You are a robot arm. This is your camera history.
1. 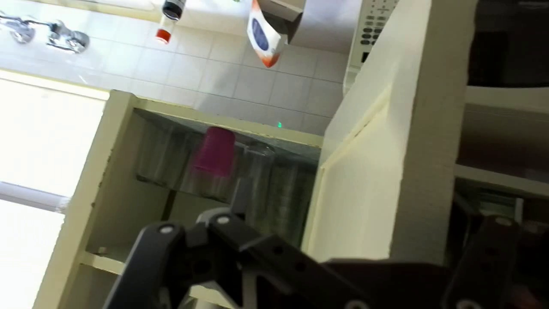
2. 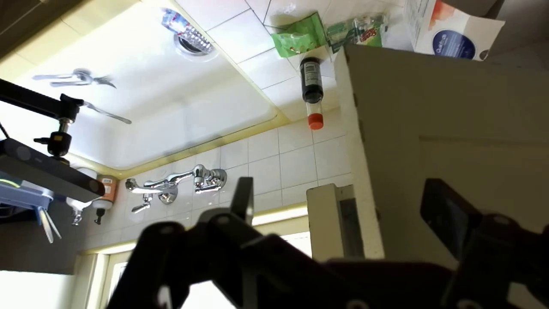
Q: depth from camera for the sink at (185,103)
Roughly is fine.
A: approx. 1080 mm
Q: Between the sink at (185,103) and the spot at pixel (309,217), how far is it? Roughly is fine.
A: approx. 768 mm
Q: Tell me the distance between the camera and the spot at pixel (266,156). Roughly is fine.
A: approx. 938 mm
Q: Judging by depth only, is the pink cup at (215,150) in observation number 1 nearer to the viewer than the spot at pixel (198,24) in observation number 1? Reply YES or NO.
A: YES
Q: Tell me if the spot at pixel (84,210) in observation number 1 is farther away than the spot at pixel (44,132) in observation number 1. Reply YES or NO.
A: NO
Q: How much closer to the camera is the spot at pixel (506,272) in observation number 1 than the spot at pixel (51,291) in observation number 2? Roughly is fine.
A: 992 mm
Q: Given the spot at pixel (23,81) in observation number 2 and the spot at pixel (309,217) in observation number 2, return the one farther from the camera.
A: the spot at pixel (23,81) in observation number 2
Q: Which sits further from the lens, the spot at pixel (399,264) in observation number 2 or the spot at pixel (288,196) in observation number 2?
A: the spot at pixel (288,196) in observation number 2
